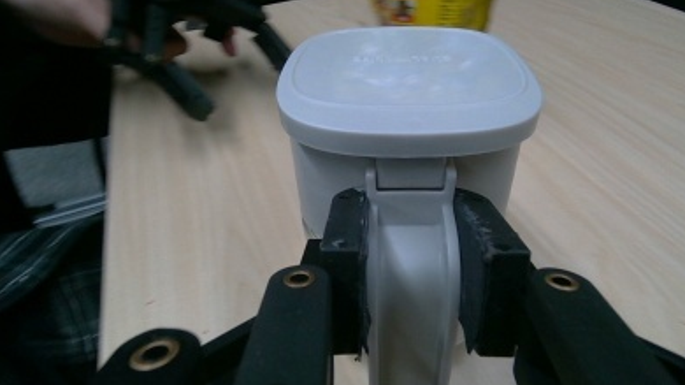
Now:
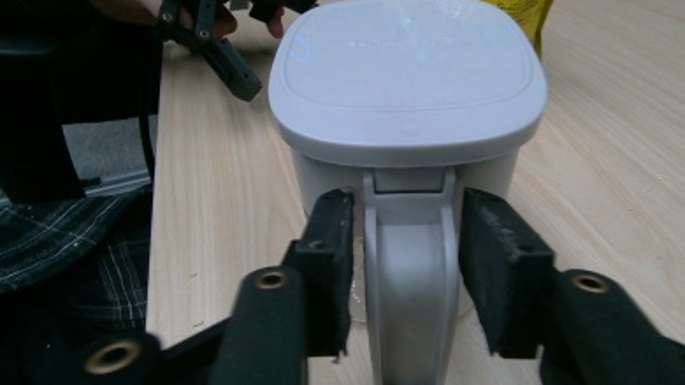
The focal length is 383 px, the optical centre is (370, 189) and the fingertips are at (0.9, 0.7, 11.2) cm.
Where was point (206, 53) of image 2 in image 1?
[157, 75]
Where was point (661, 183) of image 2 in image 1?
[596, 185]
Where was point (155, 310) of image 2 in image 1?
[110, 340]
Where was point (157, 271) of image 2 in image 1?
[111, 300]
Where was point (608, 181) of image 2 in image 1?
[549, 186]
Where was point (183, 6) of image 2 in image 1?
[129, 29]
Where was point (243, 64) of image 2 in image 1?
[195, 85]
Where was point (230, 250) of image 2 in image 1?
[187, 275]
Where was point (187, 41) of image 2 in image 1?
[136, 64]
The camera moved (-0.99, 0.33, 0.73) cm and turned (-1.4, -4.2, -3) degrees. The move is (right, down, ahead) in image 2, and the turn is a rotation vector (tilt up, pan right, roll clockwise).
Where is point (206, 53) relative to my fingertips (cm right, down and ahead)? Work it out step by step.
Match in image 1: (157, 75)
Lens distortion: small
With the camera's turn undone = (157, 75) rotated by (1.4, 4.2, 3) degrees = (197, 59)
Disparity in x = 197 − 206 = -9 px, too small to triangulate
Depth by eye ≈ 26.7 cm
Right of the camera = (x − centre x) × depth ÷ focal length = (206 − 370) × 26.7 ÷ 383 = -11.4 cm
Down from the camera = (y − centre y) × depth ÷ focal length = (53 − 189) × 26.7 ÷ 383 = -9.5 cm
Offset = (right, down, depth) − fingertips = (-11.4, -9.5, 26.7) − (0.9, 0.7, 11.2) = (-12.3, -10.2, 15.5) cm
Would the fingertips close on that exact spot? no
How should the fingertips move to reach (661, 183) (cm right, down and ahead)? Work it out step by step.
Match in image 1: (596, 185)
Lens distortion: small
With the camera's turn undone = (596, 185) rotated by (1.4, 4.2, 3) degrees = (636, 188)
Disparity in x = 636 − 661 = -25 px
Pixels from centre = 636 − 370 = 266 px
Depth = (focal length × move right − pixels from centre × move ahead) ÷ disparity = (383 × (-0.99) − 266 × 0.73) ÷ (-25) = (-379.17 − 194.18) ÷ (-25) = -573.35 ÷ (-25) = 22.9 cm
Right of the camera ≈ 17.6 cm
Down from the camera ≈ -0.4 cm
Offset = (right, down, depth) − fingertips = (17.6, -0.4, 22.9) − (0.9, 0.7, 11.2) = (16.7, -1.1, 11.7) cm
Would the fingertips close on that exact spot? no
